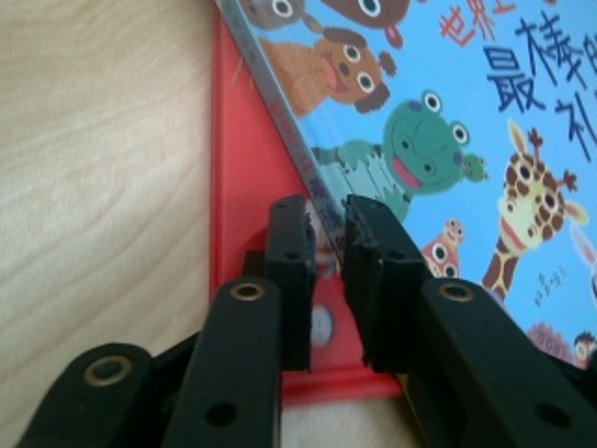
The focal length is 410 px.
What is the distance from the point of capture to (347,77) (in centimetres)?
12.6

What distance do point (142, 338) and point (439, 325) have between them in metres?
0.073

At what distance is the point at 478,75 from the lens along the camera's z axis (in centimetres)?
16.4

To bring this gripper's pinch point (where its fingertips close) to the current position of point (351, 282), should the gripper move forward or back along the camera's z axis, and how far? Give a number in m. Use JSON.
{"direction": "back", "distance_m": 0.020}

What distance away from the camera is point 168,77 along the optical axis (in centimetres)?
12.0

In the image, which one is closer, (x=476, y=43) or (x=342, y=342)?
(x=342, y=342)

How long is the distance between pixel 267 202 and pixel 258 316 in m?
0.046

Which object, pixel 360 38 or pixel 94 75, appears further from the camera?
pixel 360 38

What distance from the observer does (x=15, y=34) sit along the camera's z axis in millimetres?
103

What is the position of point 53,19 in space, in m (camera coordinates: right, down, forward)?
(-0.068, -0.056, 0.108)

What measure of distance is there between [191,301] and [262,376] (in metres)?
0.061

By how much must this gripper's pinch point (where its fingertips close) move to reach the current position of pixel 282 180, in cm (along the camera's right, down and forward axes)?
(-1.1, -1.4, -0.1)

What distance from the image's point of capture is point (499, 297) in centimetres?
13.7

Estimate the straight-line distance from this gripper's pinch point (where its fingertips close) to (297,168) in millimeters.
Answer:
19

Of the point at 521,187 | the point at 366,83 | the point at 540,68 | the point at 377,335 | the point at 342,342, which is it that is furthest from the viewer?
the point at 540,68

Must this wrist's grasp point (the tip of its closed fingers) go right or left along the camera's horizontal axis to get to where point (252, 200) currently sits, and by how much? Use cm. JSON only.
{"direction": "left", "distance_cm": 1.8}

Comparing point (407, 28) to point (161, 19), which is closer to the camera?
point (161, 19)

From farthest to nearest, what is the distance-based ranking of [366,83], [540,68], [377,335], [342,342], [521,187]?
[540,68] > [521,187] > [366,83] > [342,342] > [377,335]

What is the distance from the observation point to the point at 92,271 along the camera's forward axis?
10.0cm

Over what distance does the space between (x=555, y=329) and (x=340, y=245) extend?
0.314 feet

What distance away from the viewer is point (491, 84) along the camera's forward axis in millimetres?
166

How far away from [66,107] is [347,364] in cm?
10.0

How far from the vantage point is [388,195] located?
4.79 inches

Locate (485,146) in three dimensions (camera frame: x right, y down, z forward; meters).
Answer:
(0.071, -0.029, 0.154)

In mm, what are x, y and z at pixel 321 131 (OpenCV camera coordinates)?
(6, -26, 114)

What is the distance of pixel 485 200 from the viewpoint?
14.6cm

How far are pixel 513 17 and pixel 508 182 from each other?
0.080 meters
